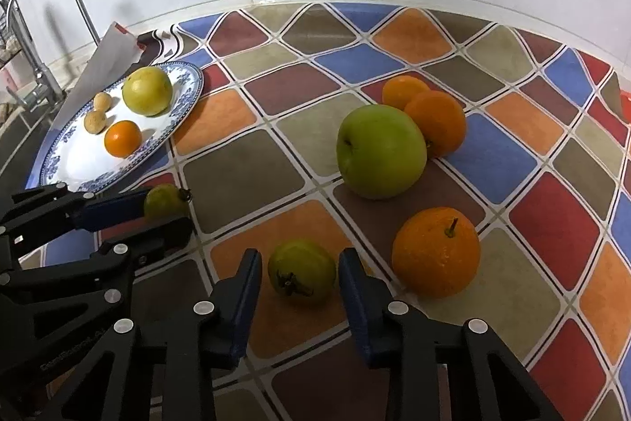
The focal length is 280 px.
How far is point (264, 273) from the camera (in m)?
0.132
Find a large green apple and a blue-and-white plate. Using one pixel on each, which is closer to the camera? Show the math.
Large green apple: at (381, 153), depth ≈ 12.3 cm
Blue-and-white plate: at (78, 159), depth ≈ 22.0 cm
Compare the depths: 12.3 < 22.0
Answer: large green apple
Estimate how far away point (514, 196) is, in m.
0.136
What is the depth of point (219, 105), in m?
0.233
